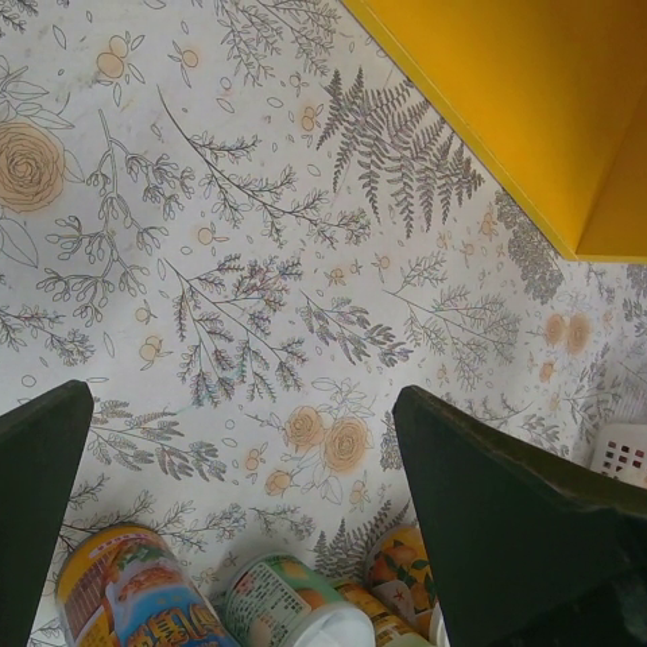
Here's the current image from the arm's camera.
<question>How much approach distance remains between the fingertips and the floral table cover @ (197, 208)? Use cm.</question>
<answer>14.8 cm or so.</answer>
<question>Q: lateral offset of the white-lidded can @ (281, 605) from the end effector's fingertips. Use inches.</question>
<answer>My estimate is 0.8 in right.</answer>
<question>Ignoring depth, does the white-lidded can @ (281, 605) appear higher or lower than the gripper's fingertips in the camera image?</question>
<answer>In the camera image, the white-lidded can @ (281, 605) appears lower than the gripper's fingertips.</answer>
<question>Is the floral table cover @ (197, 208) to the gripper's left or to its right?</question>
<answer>From what I can see, left.</answer>
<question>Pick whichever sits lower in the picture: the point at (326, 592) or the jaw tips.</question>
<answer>The point at (326, 592) is lower in the picture.</answer>
